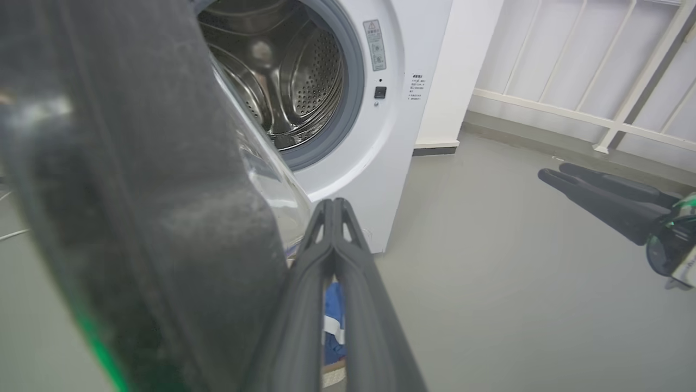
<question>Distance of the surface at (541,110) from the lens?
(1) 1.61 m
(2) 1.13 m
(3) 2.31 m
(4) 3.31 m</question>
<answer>1</answer>
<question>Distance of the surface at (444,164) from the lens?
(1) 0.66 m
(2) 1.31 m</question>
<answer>2</answer>
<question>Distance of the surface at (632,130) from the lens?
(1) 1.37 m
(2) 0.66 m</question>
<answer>1</answer>
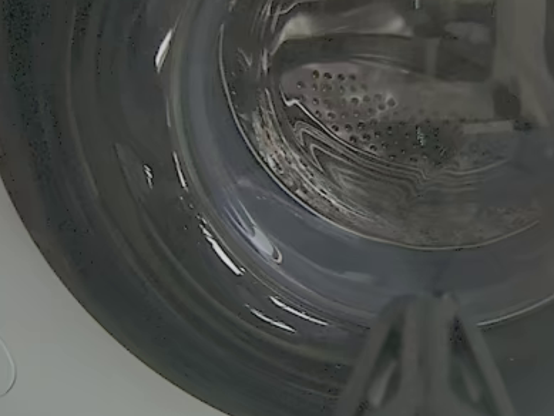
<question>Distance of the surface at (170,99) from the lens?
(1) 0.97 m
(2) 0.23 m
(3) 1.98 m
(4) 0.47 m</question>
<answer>4</answer>
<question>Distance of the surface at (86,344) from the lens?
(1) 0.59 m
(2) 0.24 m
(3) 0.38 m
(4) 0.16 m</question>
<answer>1</answer>
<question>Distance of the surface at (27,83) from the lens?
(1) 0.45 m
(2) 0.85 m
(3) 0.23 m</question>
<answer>1</answer>
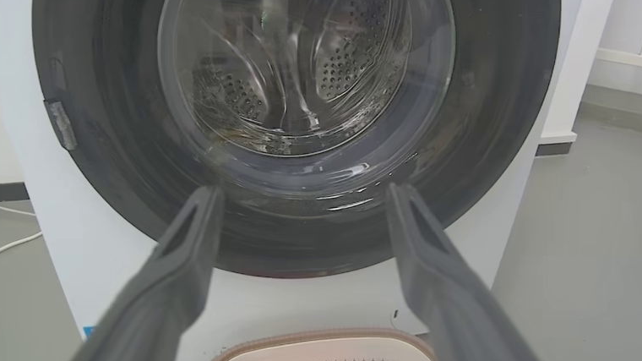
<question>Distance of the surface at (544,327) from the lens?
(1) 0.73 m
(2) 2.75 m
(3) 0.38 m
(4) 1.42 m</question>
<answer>1</answer>
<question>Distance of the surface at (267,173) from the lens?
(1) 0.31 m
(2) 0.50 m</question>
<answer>2</answer>
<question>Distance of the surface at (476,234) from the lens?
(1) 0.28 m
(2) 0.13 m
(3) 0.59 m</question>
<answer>3</answer>
